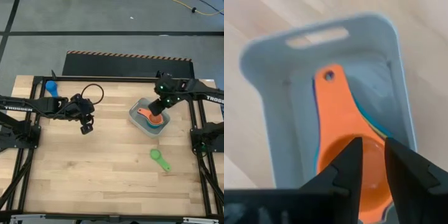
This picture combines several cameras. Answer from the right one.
[INFO] the orange cup at (336, 118) left/right of gripper: left
[INFO] the pale grey basket at (262, 92) left/right of gripper: left
[INFO] gripper line to the pale grey basket at (262, 92), vertical (wrist cam) (metres): up by 0.005
[INFO] the orange cup at (336, 118) forward offset from the jaw tips along the gripper's pointing direction (metres): 0.069
